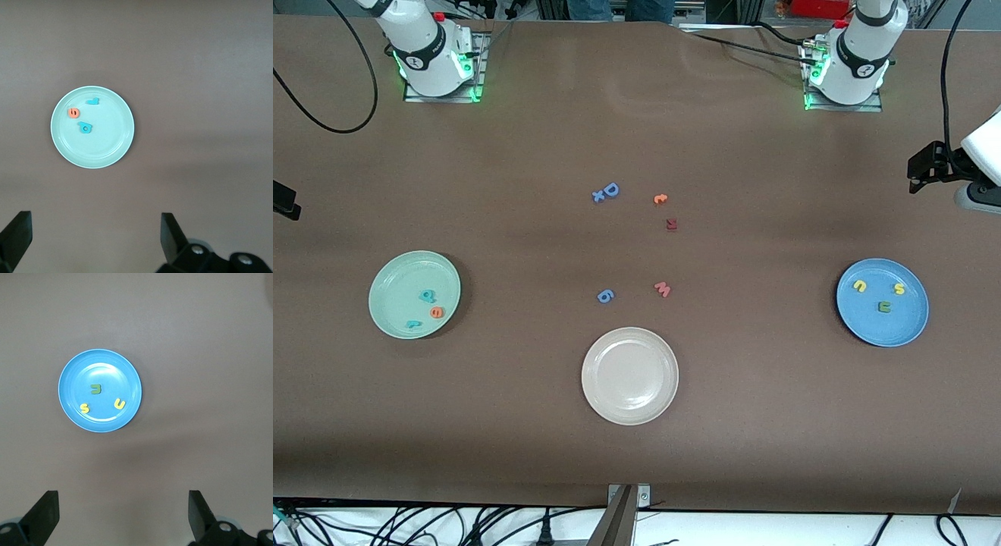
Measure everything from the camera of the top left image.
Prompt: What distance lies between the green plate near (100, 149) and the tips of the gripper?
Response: Distance from the fingertips to the green plate near (100, 149): 392 millimetres.

